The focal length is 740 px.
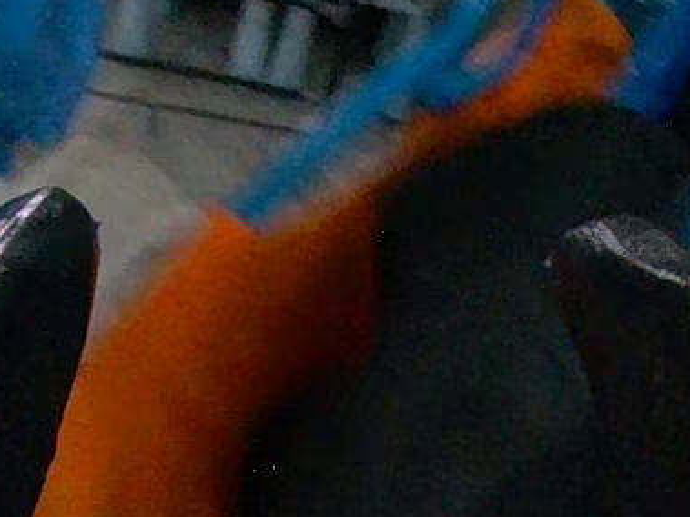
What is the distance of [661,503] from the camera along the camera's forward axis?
84mm

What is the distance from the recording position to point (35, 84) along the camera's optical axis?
0.436 metres

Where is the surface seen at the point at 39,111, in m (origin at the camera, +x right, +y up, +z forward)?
(-0.195, 0.093, 0.453)

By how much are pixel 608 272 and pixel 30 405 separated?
0.222 feet

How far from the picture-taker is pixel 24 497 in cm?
7.4

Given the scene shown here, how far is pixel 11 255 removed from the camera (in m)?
0.075

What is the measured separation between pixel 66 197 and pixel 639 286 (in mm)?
70

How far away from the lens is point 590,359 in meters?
0.098

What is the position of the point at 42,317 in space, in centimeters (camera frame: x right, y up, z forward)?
(-3.2, -0.6, 7.6)

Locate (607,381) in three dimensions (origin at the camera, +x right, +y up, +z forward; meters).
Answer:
(0.031, -0.015, 0.095)

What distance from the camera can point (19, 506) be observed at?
0.073 metres

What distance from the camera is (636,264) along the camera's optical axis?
88 millimetres

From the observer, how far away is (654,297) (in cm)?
8.5

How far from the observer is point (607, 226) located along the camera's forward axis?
98 mm
